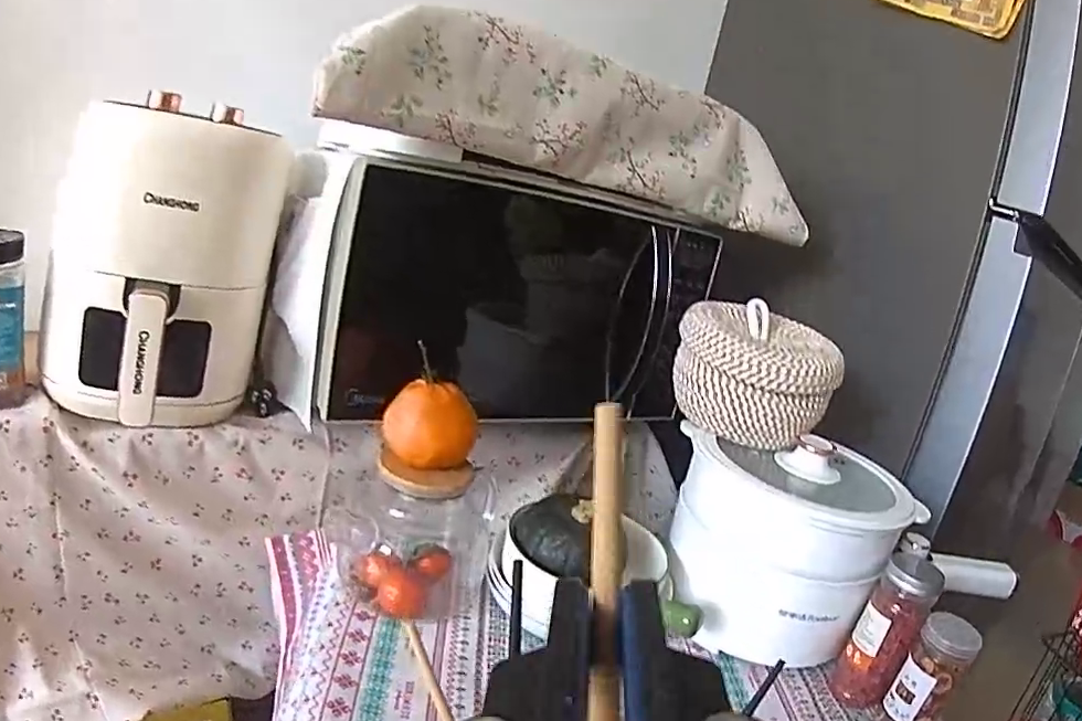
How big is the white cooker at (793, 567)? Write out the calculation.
Physical span ≈ 21.2 cm
Edges: (783, 659), (808, 435)
Apparent span = √((808 - 783)² + (659 - 435)²) = 225 px
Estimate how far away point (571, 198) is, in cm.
64.9
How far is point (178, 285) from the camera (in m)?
0.502
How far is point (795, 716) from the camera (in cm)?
55.0
